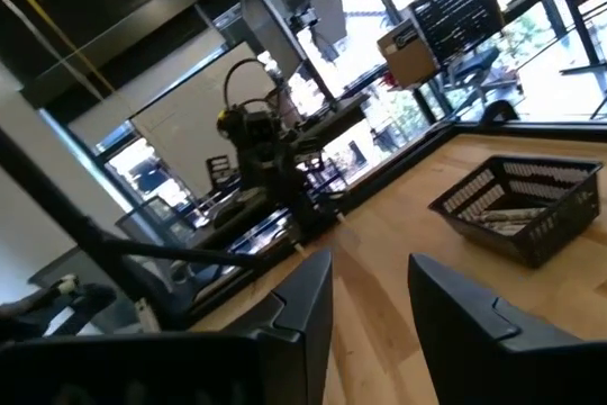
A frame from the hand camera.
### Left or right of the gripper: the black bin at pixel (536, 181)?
right

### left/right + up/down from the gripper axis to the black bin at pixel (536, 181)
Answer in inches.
7.9 to the right, then 2.5 down

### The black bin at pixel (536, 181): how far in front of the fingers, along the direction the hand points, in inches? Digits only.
11.4

